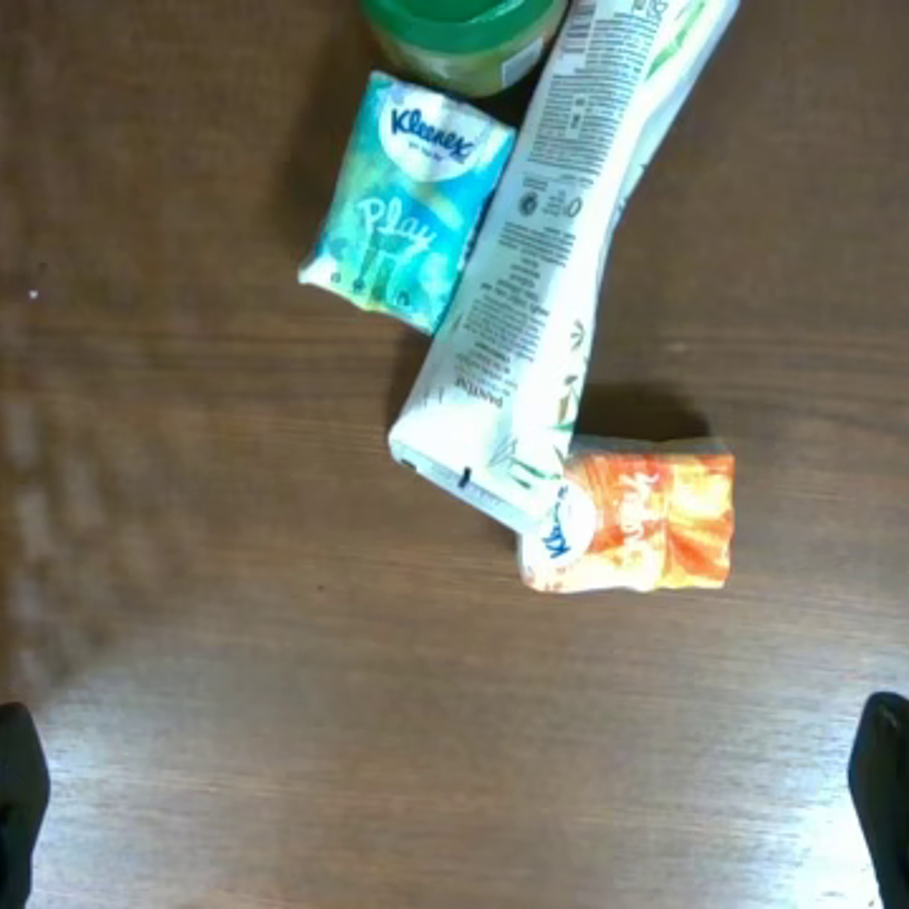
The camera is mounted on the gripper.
Moving straight along its axis, the tool tip reaches the level of the white tube located at x=483, y=427 after 0.185 m.
Looking down the gripper's axis, the fingertips are behind the orange packet located at x=635, y=534 by 0.180 m.
The separation between the fingertips and the green-lidded jar located at x=465, y=41 measures 0.195 m.
Relative to where the gripper currently aims, the blue-green Kleenex pack located at x=427, y=152 lies 0.008 m to the left and 0.044 m up.
Laterally, the white tube located at x=483, y=427 lies away from the gripper tips by 0.010 m to the right.
In this image, the orange packet located at x=635, y=534 sits on the gripper's right.
The approach-axis offset between the TCP and the blue-green Kleenex pack located at x=427, y=152 is 0.212 m.
